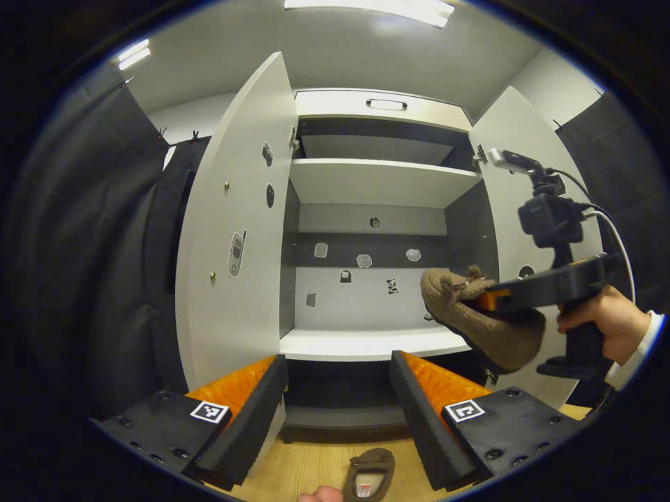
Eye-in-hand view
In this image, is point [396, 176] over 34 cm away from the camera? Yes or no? yes
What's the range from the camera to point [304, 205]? ~75.7 cm
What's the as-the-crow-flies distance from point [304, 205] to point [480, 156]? ~58.6 cm
